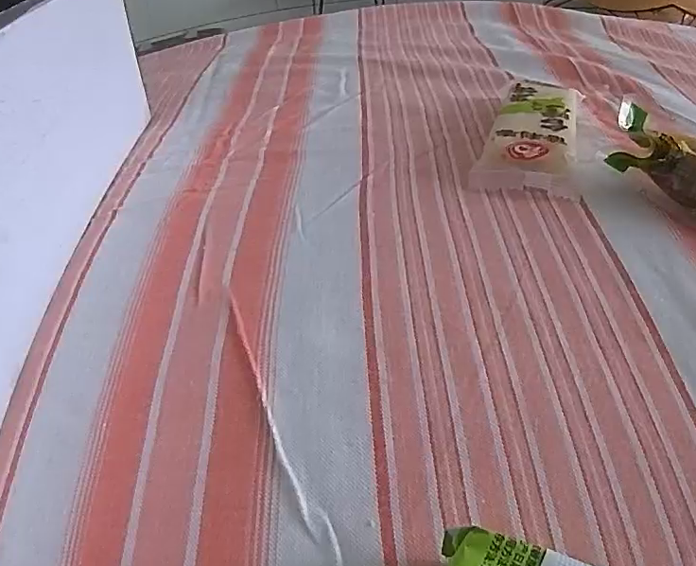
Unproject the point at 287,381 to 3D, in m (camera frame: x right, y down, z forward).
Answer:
(-0.016, 0.026, 0.152)

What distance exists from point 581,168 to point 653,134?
3.4 centimetres

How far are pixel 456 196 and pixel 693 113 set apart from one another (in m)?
0.171

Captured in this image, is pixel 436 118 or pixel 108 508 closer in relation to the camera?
pixel 108 508

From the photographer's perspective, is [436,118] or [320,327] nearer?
[320,327]

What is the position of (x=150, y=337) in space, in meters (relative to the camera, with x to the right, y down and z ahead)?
(-0.062, 0.014, 0.175)

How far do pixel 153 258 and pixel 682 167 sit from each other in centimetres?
19.8

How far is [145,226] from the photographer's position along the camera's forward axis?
0.229 meters

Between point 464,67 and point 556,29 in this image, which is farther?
point 556,29

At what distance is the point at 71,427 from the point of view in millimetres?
152

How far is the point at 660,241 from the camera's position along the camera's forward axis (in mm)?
182

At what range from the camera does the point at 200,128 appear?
0.301 m

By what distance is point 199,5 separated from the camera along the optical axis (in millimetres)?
2375

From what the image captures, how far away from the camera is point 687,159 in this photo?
0.190 meters

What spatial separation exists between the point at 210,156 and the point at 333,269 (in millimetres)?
119

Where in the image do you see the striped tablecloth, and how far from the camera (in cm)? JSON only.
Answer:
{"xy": [347, 316], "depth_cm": 16.8}

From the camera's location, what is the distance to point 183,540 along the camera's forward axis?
0.120 m

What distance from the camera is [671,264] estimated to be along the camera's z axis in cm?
17.2
